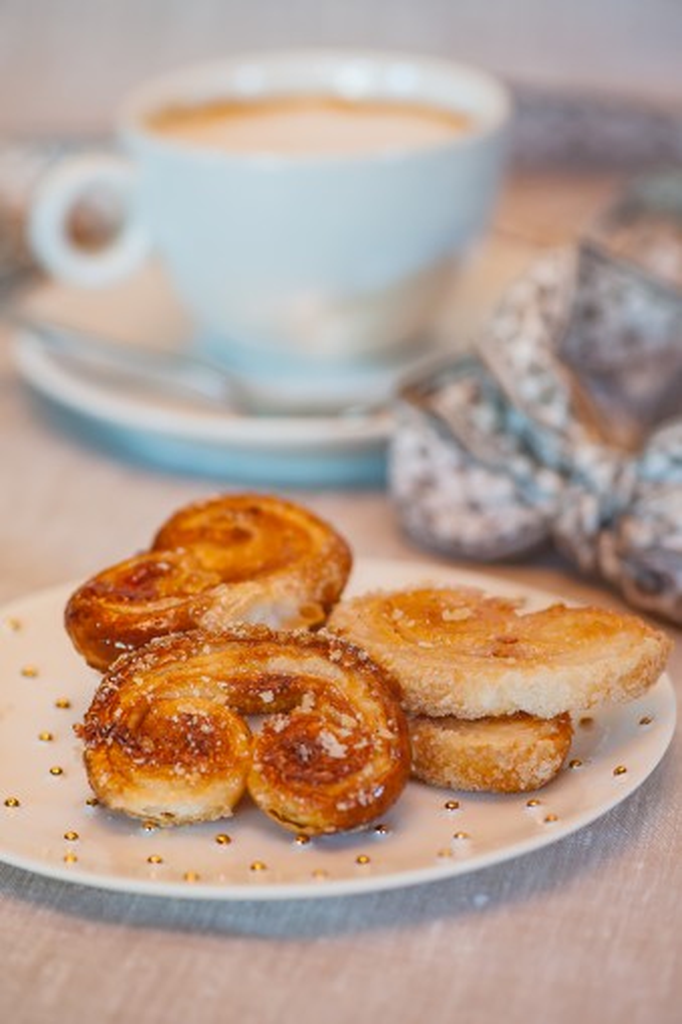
[request] How long would a straight line from the light blue coffee cup located at x=292, y=208 to the cup rim located at x=310, y=71 be?
A: 26.2 cm
B: 15.2 cm
C: 5.1 cm
D: 8.8 cm
[reply] D
[request] Quick question, how long is the light blue coffee cup?
A: 17.9 cm
B: 5.7 cm
C: 12.2 cm
D: 8.3 cm
[reply] C
[request] What is the depth value of the white ceramic saucer located at x=268, y=383?
A: 124.4 cm
B: 69.1 cm
C: 38.3 cm
[reply] B
